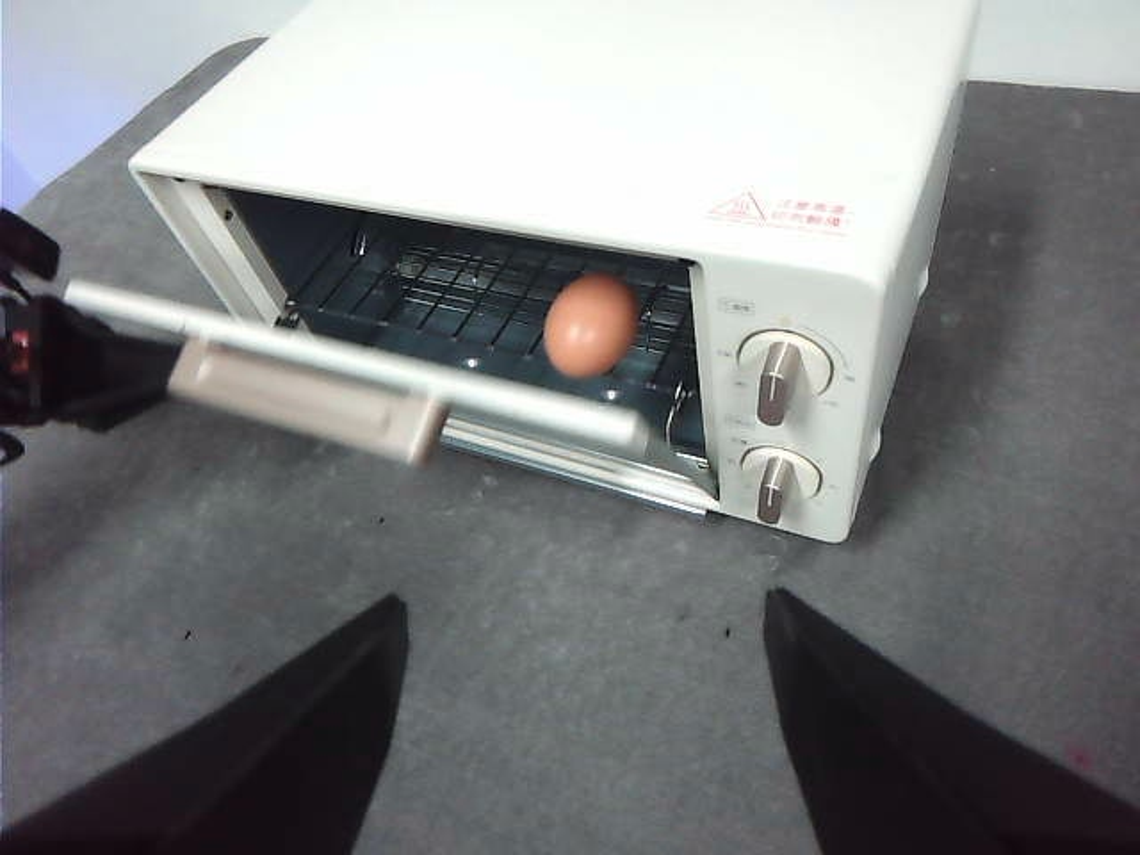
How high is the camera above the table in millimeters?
~391 millimeters.

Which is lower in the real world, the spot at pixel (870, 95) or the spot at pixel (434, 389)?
The spot at pixel (434, 389).

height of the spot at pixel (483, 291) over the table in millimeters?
~34 millimeters.

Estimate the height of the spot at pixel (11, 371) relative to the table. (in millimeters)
~144 millimeters.

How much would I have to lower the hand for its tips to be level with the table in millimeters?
~277 millimeters.

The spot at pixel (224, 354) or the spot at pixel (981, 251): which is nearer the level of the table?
The spot at pixel (981, 251).

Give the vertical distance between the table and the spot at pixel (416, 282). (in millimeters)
~37 millimeters.

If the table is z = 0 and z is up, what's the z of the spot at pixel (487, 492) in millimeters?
~0 millimeters.

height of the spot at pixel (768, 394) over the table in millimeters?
~154 millimeters.

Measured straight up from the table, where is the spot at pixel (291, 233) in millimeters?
~131 millimeters.

